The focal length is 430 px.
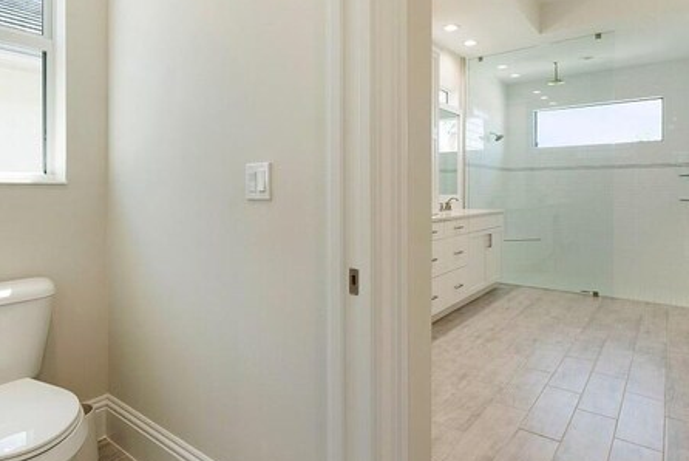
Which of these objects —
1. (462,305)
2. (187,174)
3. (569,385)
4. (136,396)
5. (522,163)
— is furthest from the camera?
(522,163)

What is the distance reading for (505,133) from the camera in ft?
15.3

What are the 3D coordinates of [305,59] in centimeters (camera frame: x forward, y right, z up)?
(105, -9, 41)

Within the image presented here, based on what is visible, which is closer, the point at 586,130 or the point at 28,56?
the point at 28,56

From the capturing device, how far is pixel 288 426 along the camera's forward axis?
44.2 inches

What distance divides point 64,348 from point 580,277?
169 inches

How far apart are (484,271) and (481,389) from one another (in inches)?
77.5

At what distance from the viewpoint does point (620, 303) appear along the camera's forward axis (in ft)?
12.4

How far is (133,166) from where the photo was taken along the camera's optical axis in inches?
67.5

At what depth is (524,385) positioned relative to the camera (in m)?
2.16

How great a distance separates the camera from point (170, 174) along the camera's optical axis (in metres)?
1.53

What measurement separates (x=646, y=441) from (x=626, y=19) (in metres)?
3.39

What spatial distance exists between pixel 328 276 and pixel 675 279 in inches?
167

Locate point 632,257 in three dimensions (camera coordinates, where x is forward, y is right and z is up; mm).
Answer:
(4038, 2836, -269)

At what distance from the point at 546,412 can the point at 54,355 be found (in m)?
2.10

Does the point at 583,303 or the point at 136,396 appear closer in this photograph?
the point at 136,396

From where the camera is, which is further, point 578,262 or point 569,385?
point 578,262

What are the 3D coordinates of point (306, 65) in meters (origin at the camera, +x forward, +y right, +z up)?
(1.04, -0.09, 0.39)

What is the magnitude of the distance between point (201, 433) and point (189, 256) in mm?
583

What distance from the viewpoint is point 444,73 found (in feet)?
13.6

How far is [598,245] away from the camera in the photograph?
164 inches

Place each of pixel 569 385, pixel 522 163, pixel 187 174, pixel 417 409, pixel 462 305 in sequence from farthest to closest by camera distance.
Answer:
pixel 522 163 > pixel 462 305 > pixel 569 385 > pixel 187 174 > pixel 417 409

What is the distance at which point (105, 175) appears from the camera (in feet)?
6.09
